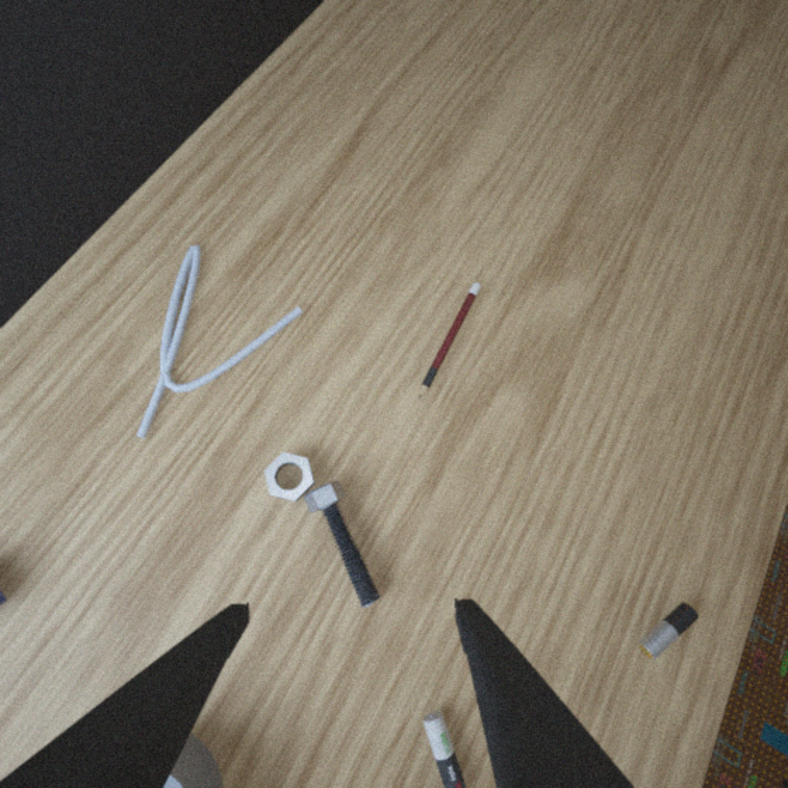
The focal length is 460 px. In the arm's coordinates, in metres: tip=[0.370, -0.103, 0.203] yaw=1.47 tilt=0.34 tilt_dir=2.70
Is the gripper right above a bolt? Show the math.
Bolt: pixel (348, 550)
Going straight down, the gripper lands at: (345, 564)
Offset right in the image ≈ 0.002 m
Offset up in the image ≈ 0.009 m
Image right, in the arm's axes = (cos(yaw), sin(yaw)) = (cos(1.47), sin(1.47)) = (0.101, 0.995)
Image up, in the arm's axes = (-sin(yaw), cos(yaw)) = (-0.995, 0.101)
Move = offset right × image right + offset up × image up = 0.002 × (0.101, 0.995) + 0.009 × (-0.995, 0.101) = (-0.009, 0.003) m
Target = tip + move = (0.370, -0.103) + (-0.009, 0.003) = (0.361, -0.100) m
Distance to move = √((-0.009)² + 0.003²) = 0.009 m
Lined up (within 0.02 m)? 0.009 < 0.02, so yes
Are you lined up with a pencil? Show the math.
Pencil: pixel (449, 338)
Going straight down, the gripper lands at: (345, 564)
Offset right in the image ≈ 0.087 m
Offset up in the image ≈ 0.181 m
Image right, in the arm's axes = (cos(yaw), sin(yaw)) = (cos(1.47), sin(1.47)) = (0.101, 0.995)
Image up, in the arm's axes = (-sin(yaw), cos(yaw)) = (-0.995, 0.101)
Move = offset right × image right + offset up × image up = 0.087 × (0.101, 0.995) + 0.181 × (-0.995, 0.101) = (-0.171, 0.105) m
Target = tip + move = (0.370, -0.103) + (-0.171, 0.105) = (0.199, 0.002) m
Distance to move = √((-0.171)² + 0.105²) = 0.201 m
Lined up (within 0.02 m)? 0.201 ≥ 0.02, so no
